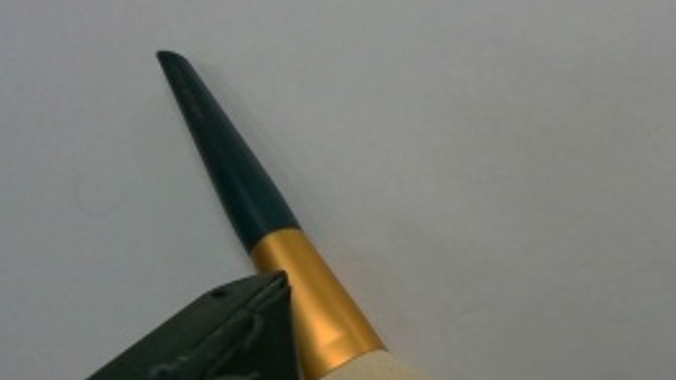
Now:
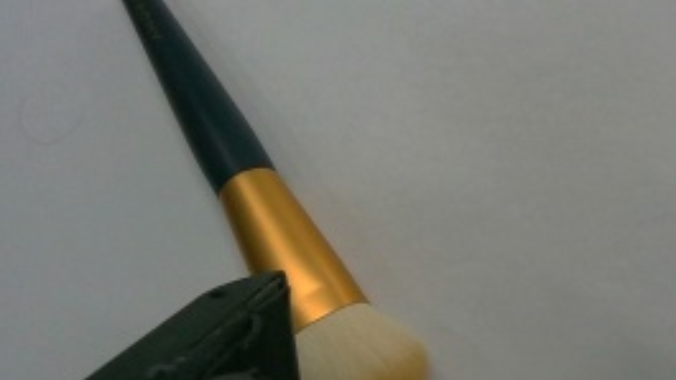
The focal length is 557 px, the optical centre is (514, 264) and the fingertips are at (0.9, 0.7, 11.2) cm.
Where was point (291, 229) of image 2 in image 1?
[315, 283]
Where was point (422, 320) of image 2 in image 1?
[437, 367]
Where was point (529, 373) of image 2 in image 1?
out of view
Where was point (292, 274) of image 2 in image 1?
[315, 324]
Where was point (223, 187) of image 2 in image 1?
[254, 247]
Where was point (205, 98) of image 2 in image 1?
[240, 168]
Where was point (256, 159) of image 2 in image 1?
[284, 220]
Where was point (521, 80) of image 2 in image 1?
[525, 142]
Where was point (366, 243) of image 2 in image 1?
[384, 295]
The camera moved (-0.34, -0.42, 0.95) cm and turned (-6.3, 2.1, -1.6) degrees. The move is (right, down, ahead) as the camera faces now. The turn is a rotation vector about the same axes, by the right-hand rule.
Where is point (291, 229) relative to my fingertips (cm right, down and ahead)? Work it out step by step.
Same point in image 1: (315, 283)
Lens distortion: small
Without the rotation = (315, 283) rotated by (6.3, -2.1, 1.6) degrees = (291, 216)
Disparity in y = 216 - 229 = -13 px
Pixels from centre = 216 - 264 = -48 px
Depth = (focal length * move down - pixels from centre * move ahead) / disparity = (557 * (-0.42) - (-48) * 0.95) / (-13) = (-233.94 - (-45.6)) / (-13) = -188.34 / (-13) = 14.5 cm
Right of the camera = (x - centre x) * depth / focal length = (291 - 514) * 14.5 / 557 = -5.8 cm
Down from the camera = (y - centre y) * depth / focal length = (229 - 264) * 14.5 / 557 = -0.9 cm
From the fingertips = (right, down, depth) - fingertips = (-5.8, -0.9, 14.5) - (0.9, 0.7, 11.2) = (-6.7, -1.6, 3.3) cm
Is that point where the fingertips would close? no
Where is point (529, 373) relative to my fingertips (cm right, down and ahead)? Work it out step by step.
Same point in image 1: out of view, so can't triangulate
Depth ~ 14.0 cm
Right of the camera = (x - centre x) * depth / focal length = (529 - 514) * 14.0 / 557 = 0.4 cm
Down from the camera = (y - centre y) * depth / focal length = (373 - 264) * 14.0 / 557 = 2.7 cm
From the fingertips = (right, down, depth) - fingertips = (0.4, 2.7, 14.0) - (0.9, 0.7, 11.2) = (-0.5, 2.0, 2.8) cm
Is that point where the fingertips would close? no
